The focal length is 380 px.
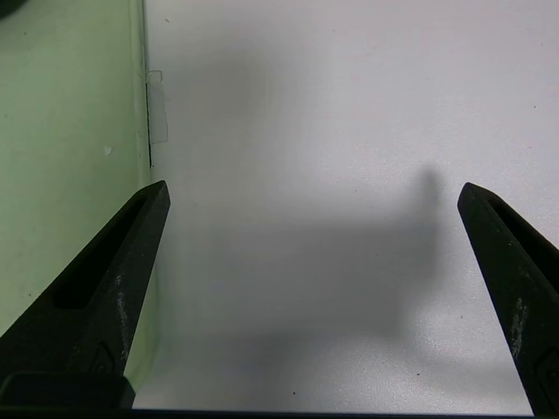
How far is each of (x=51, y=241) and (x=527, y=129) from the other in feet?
0.652

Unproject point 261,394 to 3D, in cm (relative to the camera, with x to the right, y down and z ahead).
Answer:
(-0.7, 7.4, 15.0)

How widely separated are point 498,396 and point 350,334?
0.060 m

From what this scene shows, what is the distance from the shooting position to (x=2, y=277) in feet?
0.528

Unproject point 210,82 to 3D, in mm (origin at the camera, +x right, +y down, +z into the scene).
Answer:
(-29, -53, 160)

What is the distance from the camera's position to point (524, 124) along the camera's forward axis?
14.7 cm

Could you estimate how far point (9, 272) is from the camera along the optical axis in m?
0.161

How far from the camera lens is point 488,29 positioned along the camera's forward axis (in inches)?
5.95

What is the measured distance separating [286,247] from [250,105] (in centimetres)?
6.0

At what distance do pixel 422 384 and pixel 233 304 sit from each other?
8.0 centimetres

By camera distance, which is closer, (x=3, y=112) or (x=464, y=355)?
(x=464, y=355)

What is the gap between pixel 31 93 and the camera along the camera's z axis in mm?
164

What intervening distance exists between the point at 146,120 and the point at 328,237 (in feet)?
0.295

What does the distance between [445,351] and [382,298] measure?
3.1cm

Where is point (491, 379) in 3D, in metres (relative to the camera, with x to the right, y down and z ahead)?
(0.081, 0.064, 0.142)

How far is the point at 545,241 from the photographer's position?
94 millimetres

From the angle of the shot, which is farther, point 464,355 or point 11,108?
point 11,108

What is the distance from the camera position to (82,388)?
0.060 meters

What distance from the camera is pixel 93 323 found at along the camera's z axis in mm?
75

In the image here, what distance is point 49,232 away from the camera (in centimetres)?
16.0
